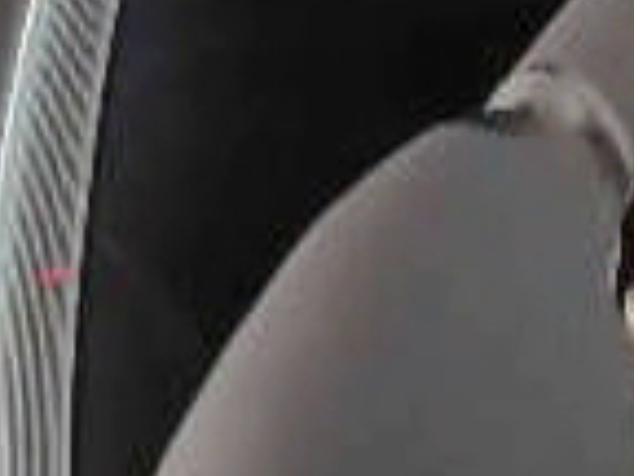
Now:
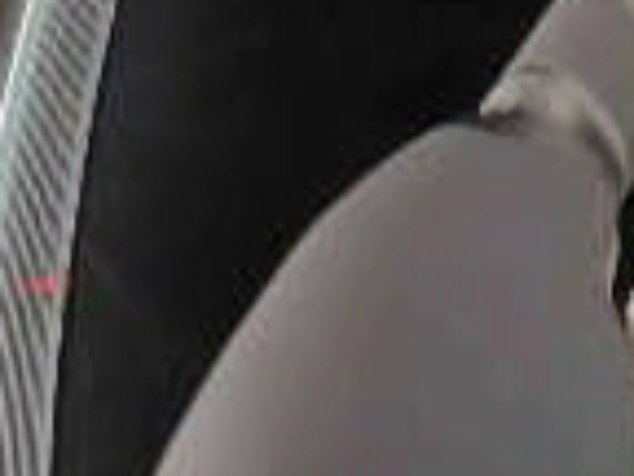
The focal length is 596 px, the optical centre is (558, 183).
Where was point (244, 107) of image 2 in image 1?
[251, 87]
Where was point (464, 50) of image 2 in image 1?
[476, 23]
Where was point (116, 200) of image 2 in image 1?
[127, 188]
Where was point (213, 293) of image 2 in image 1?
[225, 276]
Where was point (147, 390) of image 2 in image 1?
[163, 377]
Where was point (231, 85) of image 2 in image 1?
[237, 65]
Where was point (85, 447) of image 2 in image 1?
[104, 437]
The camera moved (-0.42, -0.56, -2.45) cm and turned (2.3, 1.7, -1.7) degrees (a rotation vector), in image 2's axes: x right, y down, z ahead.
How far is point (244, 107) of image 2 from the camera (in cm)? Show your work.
Same point in image 1: (251, 87)
Lens distortion: too large to triangulate
Estimated depth ≈ 98.9 cm
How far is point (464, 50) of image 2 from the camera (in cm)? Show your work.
Same point in image 1: (476, 23)
Lens distortion: too large to triangulate
Estimated depth ≈ 81.5 cm
